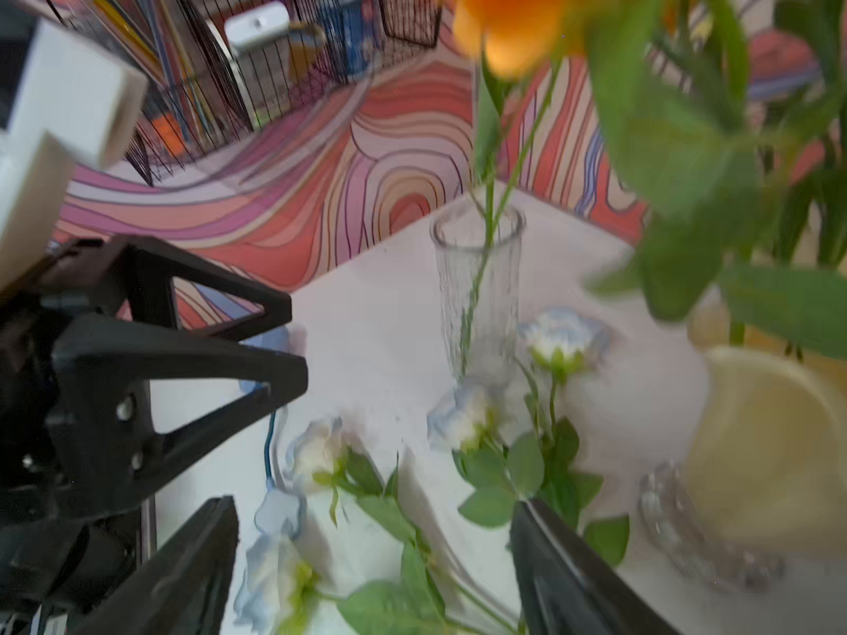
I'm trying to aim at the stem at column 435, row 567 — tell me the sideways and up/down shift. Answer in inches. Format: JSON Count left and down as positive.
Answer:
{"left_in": -1.9, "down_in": 9.6}
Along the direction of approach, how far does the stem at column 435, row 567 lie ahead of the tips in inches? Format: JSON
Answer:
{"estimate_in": 5.1}
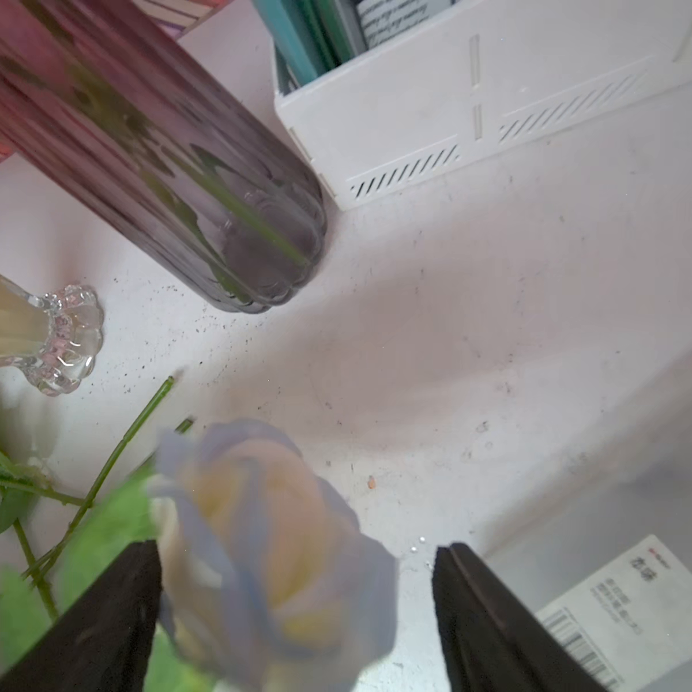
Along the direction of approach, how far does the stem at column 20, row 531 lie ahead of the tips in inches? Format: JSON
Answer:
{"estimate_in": 6.5}
